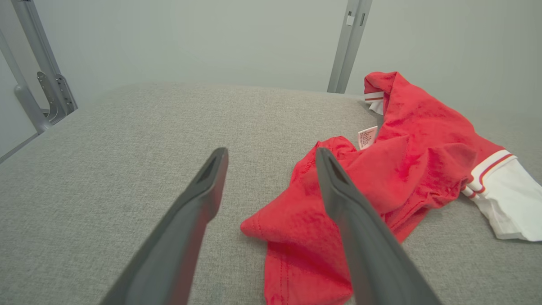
sensor-to-point [305, 177] distance: 0.188 m
depth at point [494, 265]: 0.191 m
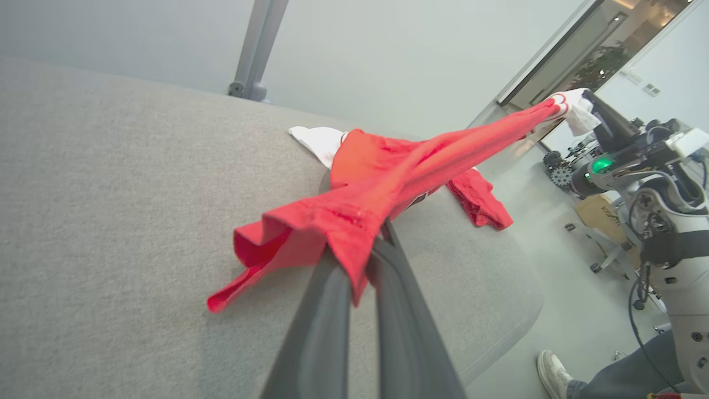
sensor-to-point [543, 246] distance: 1.664 m
depth at point [453, 272]: 0.423 m
